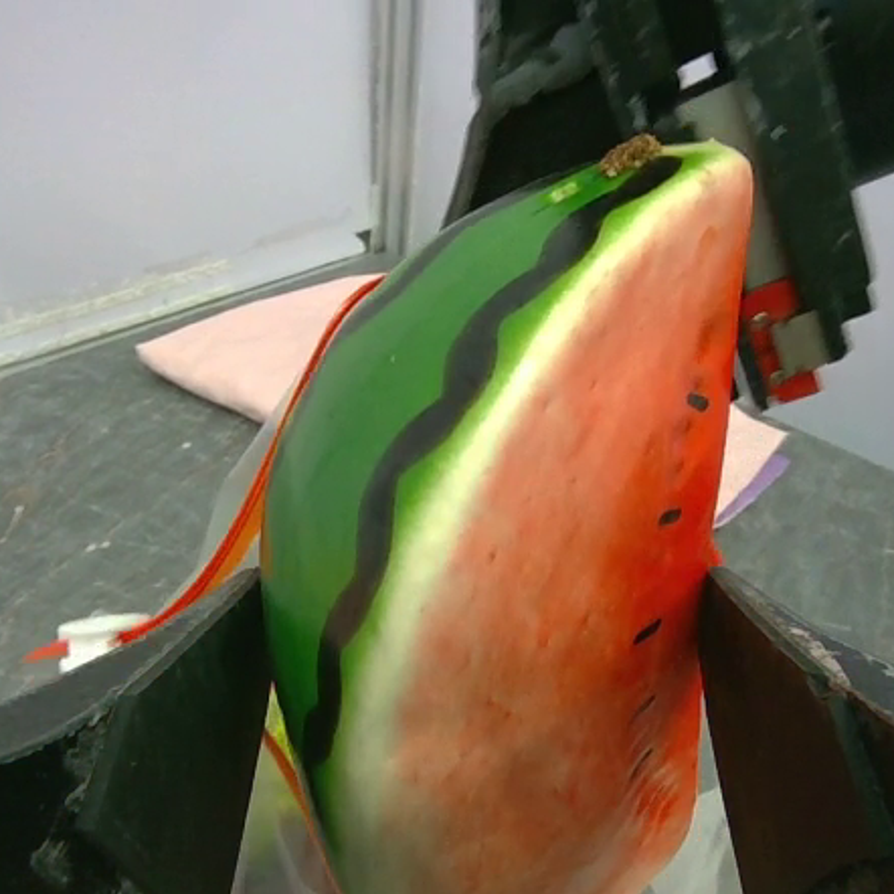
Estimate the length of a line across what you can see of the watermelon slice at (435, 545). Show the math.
Physical size: about 6.9 cm
Endpoints: (264, 529), (707, 571)
Apparent size = sqrt((707 - 264)^2 + (571 - 529)^2) = 445 px
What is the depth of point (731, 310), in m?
0.106
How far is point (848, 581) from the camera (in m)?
0.515
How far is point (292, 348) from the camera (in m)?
0.603
